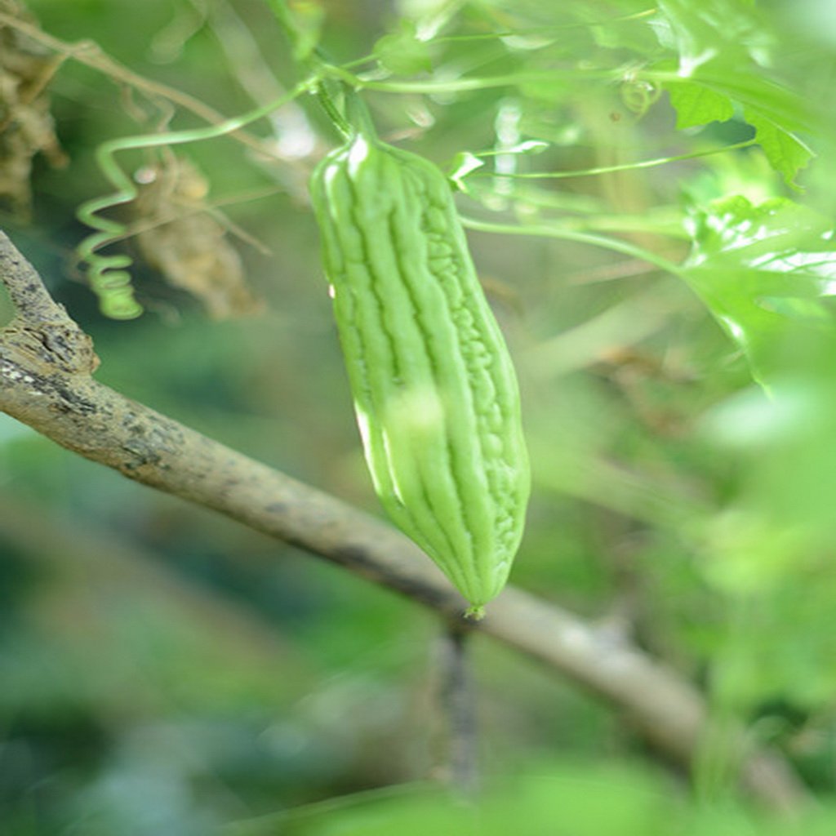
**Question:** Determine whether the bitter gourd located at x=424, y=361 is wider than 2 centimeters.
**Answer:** yes

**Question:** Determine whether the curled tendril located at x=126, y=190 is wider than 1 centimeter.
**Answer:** yes

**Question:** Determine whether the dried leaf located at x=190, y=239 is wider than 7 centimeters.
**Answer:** no

